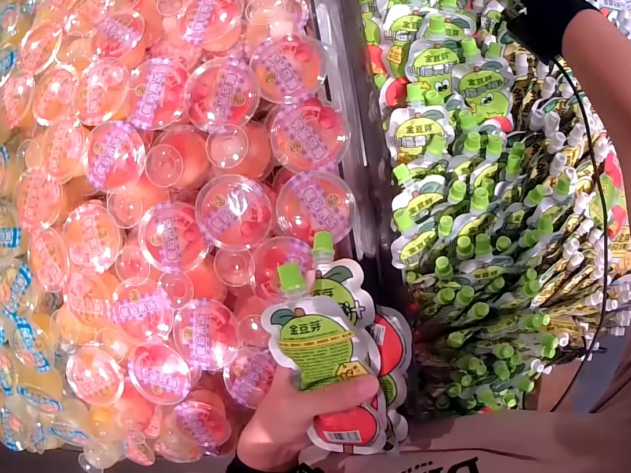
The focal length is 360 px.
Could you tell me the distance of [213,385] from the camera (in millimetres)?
444

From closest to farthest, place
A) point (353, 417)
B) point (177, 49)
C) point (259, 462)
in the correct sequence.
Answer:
point (353, 417), point (259, 462), point (177, 49)

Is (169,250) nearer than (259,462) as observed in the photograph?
No

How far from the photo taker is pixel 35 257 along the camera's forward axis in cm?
32.3

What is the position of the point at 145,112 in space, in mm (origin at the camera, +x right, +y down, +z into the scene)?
(-171, -122, 312)

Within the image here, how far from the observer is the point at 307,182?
1.084 feet

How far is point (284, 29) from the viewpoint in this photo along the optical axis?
332 millimetres

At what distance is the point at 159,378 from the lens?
0.339 m

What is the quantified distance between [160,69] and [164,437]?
0.444m

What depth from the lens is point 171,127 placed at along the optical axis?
0.380 metres

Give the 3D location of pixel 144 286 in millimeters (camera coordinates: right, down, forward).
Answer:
(-180, 53, 342)

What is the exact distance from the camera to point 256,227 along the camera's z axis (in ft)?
1.097

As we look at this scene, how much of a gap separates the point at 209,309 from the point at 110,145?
0.645ft

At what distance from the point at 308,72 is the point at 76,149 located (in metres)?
0.252

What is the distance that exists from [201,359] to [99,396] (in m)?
0.148

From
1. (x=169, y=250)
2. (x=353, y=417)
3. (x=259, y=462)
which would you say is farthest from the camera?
(x=169, y=250)

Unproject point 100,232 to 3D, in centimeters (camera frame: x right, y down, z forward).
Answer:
(-22.9, -0.3, 33.0)

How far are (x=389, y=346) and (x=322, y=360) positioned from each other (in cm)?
5.0

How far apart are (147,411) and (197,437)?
7.3cm

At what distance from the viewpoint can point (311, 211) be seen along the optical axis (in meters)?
0.335

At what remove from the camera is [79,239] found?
327 millimetres

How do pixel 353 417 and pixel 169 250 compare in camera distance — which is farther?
pixel 169 250
